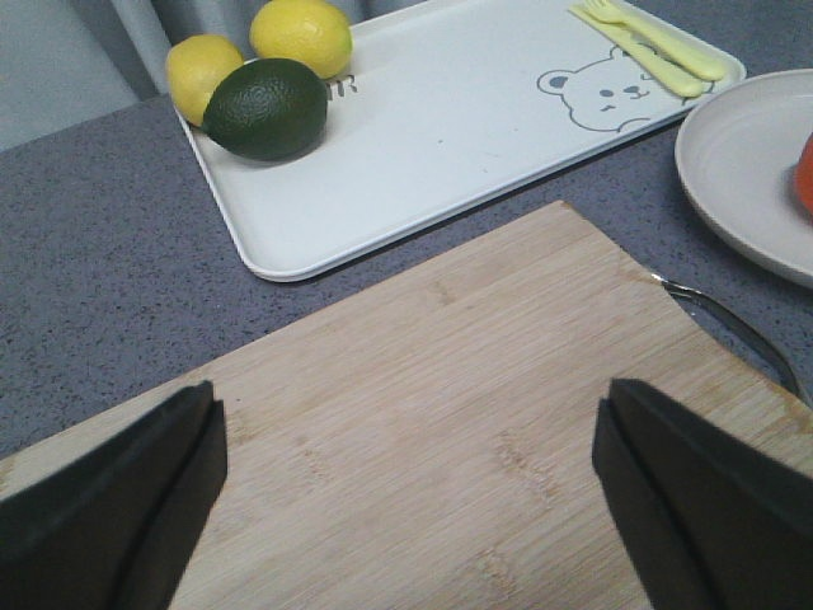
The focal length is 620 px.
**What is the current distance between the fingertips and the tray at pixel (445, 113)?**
Around 0.382 meters

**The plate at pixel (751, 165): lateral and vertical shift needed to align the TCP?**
Right 0.216 meters, then up 0.001 meters

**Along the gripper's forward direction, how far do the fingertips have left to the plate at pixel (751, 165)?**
Around 0.289 meters

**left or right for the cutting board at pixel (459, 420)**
Right

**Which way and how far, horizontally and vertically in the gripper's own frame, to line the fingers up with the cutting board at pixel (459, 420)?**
Right 0.026 meters, then down 0.085 meters

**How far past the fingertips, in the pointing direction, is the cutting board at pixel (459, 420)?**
Around 0.143 meters

